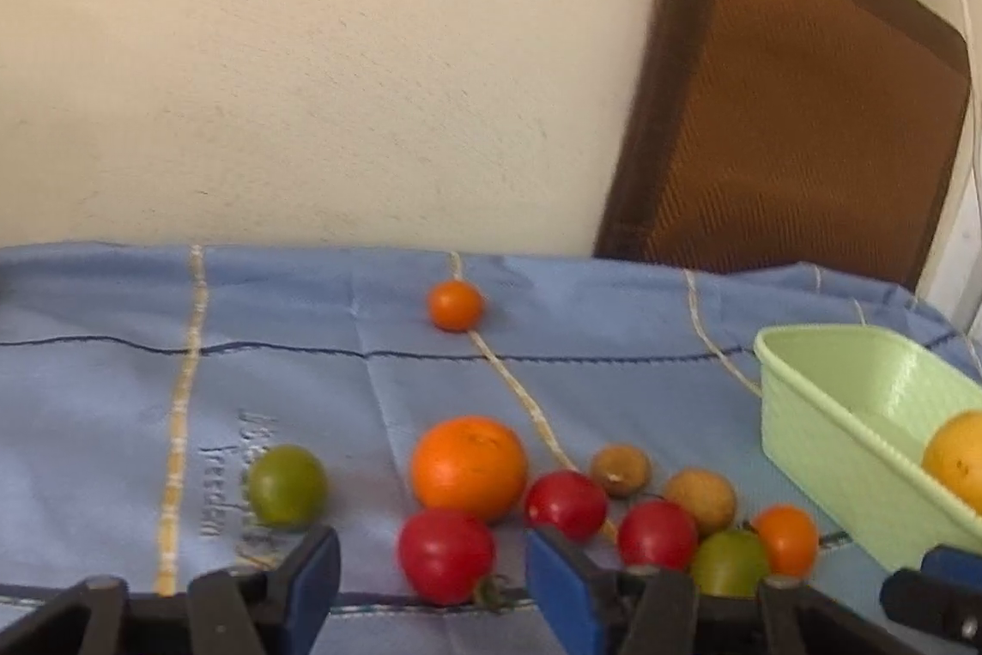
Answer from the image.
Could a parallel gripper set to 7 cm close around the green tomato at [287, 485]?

Yes.

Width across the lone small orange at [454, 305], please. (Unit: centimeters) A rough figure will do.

3 cm.

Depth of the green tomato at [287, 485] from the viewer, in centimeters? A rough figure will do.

20 cm.

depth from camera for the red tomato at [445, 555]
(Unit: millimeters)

183 mm.

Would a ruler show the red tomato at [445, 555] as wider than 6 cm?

No.

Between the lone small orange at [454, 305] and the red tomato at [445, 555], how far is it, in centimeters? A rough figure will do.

21 cm.

